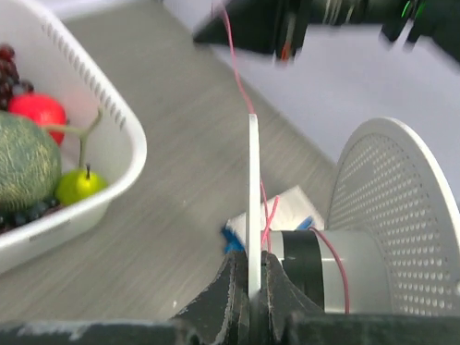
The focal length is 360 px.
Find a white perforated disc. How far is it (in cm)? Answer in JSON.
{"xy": [392, 195], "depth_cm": 15.4}
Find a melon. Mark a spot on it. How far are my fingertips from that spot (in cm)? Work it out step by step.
Where the fingertips would meet: pixel (252, 256), depth ≈ 14.9 cm
Melon: pixel (12, 158), depth ≈ 39.2 cm
Ahead = object depth − fingertip depth = 39.2 − 14.9 = 24.3 cm
Right of the fingertips ≈ -26.8 cm
Down from the fingertips ≈ -7.6 cm
Total distance = √(ahead² + right² + down²) = √(24.3² + (-26.8)² + (-7.6)²) = 37.0 cm
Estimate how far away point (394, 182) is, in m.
0.152
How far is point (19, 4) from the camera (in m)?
0.467
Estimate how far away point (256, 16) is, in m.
0.335
